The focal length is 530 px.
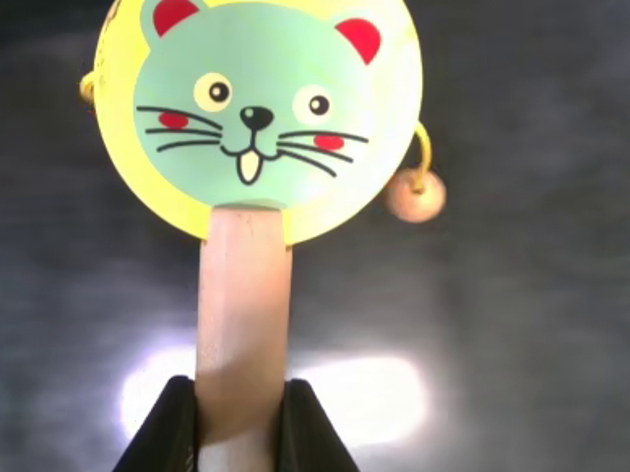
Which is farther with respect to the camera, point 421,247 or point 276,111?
point 421,247

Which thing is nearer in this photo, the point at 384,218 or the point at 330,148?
the point at 330,148

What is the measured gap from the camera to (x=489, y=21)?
247 mm

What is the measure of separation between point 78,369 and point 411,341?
0.15 meters

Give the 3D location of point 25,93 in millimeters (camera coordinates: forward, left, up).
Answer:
(218, 128, 63)

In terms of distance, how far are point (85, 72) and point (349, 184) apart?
0.575ft

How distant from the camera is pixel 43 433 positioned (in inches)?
9.01

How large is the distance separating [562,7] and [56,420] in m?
0.29

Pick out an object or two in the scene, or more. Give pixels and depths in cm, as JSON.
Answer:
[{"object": "cat-face drum", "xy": [260, 83], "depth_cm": 9.1}]

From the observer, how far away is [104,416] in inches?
9.15

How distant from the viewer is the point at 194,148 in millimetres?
91

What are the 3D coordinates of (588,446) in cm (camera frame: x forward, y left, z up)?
(26.7, -12.5, -9.8)

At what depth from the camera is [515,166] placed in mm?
254

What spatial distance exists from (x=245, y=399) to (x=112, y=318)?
0.536 feet

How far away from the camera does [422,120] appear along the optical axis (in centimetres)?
24.6

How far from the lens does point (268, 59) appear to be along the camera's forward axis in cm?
9.1

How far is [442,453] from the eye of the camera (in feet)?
0.84
